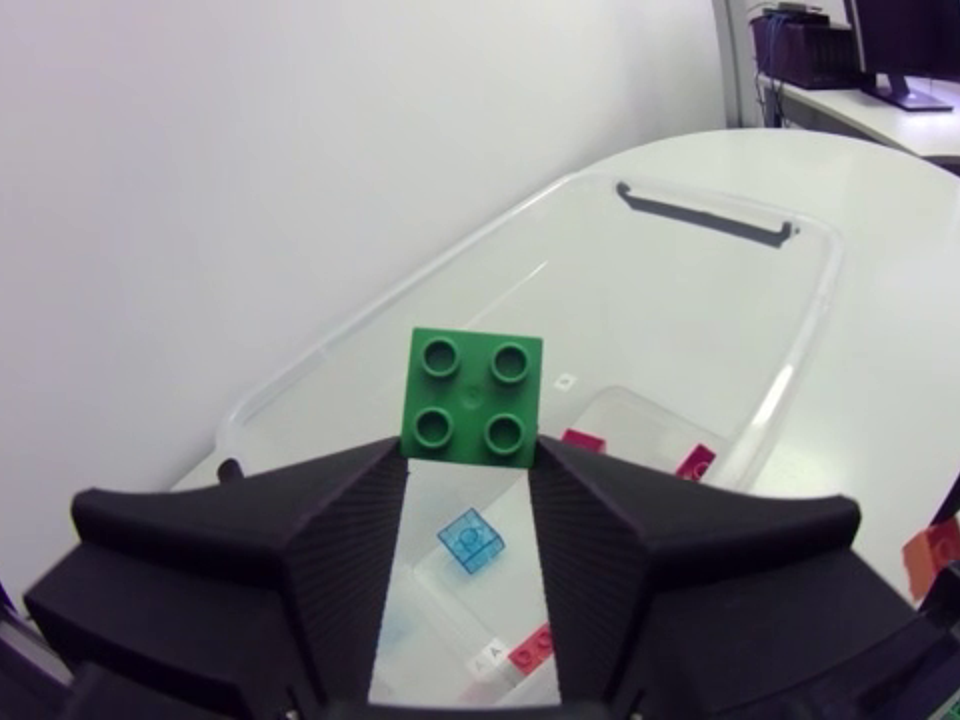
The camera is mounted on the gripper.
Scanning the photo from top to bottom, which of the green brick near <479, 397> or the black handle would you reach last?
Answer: the green brick
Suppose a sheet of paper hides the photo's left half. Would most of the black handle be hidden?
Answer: no
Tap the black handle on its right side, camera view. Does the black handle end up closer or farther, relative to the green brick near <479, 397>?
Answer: closer
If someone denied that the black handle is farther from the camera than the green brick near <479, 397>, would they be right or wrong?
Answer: wrong
